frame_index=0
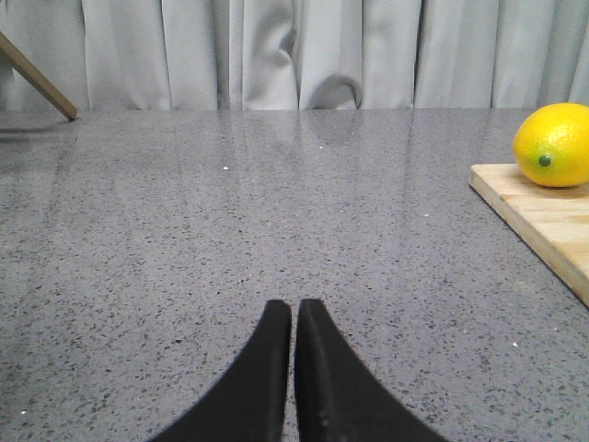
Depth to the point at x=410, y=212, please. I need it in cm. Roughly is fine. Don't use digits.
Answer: thirty-seven centimetres
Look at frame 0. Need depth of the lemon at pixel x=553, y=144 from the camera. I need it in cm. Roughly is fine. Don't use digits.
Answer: thirty-three centimetres
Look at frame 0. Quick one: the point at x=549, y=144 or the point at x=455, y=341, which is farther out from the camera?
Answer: the point at x=549, y=144
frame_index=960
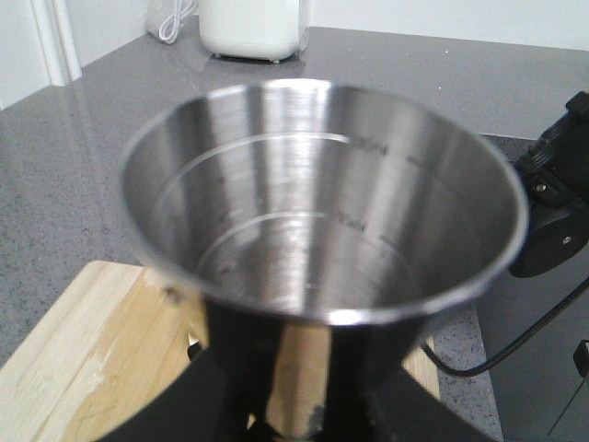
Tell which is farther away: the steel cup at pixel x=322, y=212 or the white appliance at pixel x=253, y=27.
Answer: the white appliance
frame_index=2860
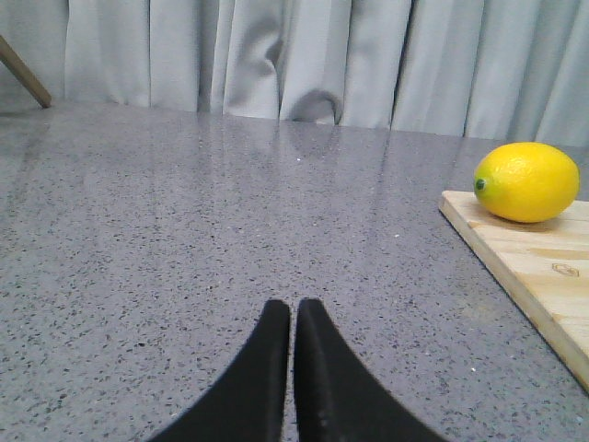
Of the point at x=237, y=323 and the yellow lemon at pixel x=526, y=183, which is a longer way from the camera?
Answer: the yellow lemon at pixel x=526, y=183
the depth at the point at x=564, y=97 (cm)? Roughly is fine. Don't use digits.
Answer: seventy-two centimetres
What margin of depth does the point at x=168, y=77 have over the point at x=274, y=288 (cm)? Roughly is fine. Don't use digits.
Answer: forty-one centimetres
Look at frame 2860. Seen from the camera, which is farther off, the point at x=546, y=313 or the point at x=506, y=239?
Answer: the point at x=506, y=239
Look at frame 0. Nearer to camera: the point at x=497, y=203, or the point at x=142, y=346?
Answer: the point at x=142, y=346
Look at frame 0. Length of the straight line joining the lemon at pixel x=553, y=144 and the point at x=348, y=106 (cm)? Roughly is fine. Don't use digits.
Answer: forty-two centimetres
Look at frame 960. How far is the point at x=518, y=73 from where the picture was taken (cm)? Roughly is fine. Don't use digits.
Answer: ninety-five centimetres
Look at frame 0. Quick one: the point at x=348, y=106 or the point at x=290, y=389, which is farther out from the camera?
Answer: the point at x=348, y=106
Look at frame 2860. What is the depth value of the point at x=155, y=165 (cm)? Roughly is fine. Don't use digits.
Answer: forty-seven centimetres
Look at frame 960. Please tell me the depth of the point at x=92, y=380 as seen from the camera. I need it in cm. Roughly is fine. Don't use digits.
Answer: twenty-nine centimetres
